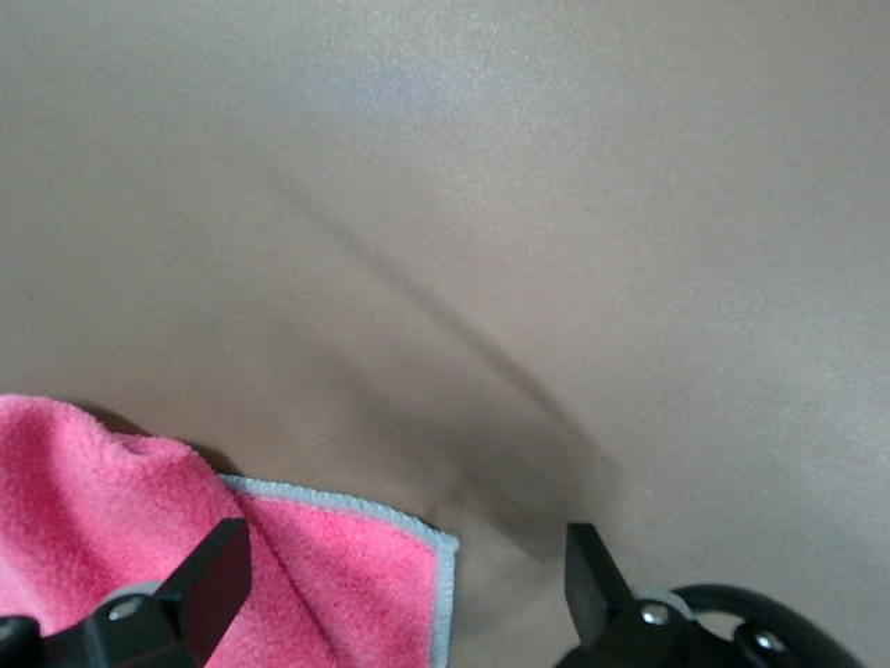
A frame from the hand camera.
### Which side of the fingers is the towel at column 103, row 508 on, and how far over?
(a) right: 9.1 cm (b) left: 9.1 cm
b

